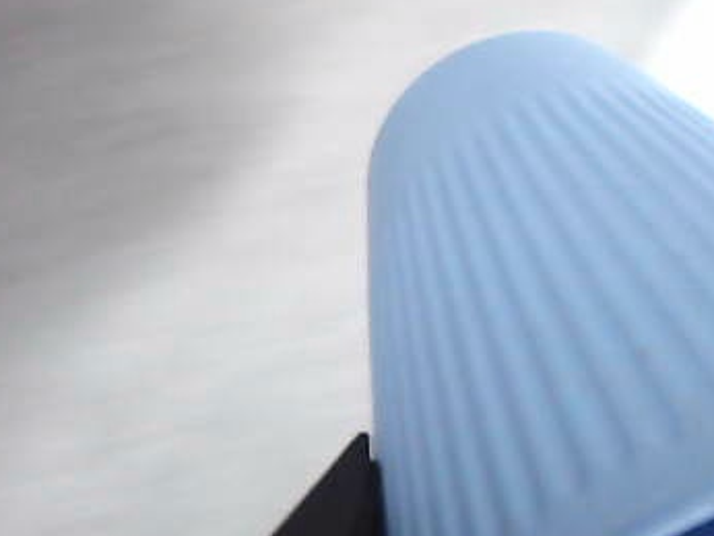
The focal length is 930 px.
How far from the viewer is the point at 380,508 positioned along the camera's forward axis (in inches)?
4.04

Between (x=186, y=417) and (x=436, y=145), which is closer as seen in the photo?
(x=436, y=145)

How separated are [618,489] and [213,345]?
6.94 inches

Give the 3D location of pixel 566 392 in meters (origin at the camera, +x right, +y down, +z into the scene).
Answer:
(0.018, 0.010, 0.078)

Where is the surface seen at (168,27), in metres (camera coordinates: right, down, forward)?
(-0.042, -0.054, 0.212)

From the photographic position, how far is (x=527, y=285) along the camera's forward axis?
3.61 inches

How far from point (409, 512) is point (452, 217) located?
0.119ft

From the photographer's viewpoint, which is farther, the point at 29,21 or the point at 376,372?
the point at 29,21

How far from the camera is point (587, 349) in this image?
0.081 meters

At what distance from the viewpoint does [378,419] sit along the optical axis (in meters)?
0.106

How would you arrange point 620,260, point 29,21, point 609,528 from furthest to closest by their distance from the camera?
point 29,21
point 620,260
point 609,528

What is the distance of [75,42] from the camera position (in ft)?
0.657

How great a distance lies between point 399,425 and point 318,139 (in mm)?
154

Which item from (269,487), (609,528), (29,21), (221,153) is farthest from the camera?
(269,487)

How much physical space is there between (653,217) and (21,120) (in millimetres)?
146

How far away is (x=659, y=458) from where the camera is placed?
68 millimetres

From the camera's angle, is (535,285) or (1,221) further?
(1,221)

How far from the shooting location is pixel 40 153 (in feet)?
0.659

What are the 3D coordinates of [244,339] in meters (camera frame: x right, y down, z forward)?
(-0.029, 0.018, 0.241)

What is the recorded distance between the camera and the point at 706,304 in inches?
3.14

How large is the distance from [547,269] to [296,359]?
166mm

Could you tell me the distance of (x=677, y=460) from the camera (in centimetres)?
6.7
